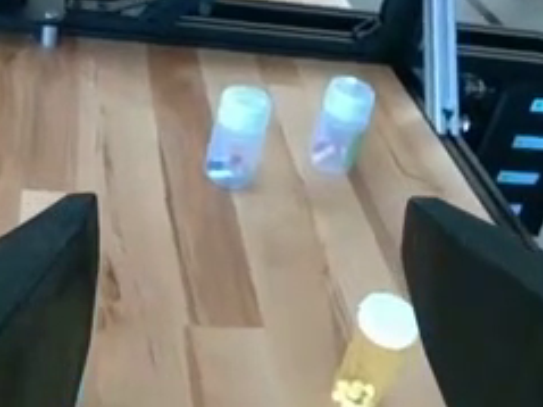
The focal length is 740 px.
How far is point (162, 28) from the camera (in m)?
0.63
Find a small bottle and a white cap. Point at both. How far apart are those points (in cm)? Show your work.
Small bottle: pixel (246, 105), depth ≈ 46.2 cm
White cap: pixel (387, 314), depth ≈ 32.8 cm
Gap across the image ≈ 10.8 cm
Depth gap = 46.2 - 32.8 = 13.4 cm
Straight-line distance = sqrt(gap across the image^2 + depth gap^2) = sqrt(10.8^2 + 13.4^2) = 17.2 cm
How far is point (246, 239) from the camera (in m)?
0.44
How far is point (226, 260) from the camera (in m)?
0.42
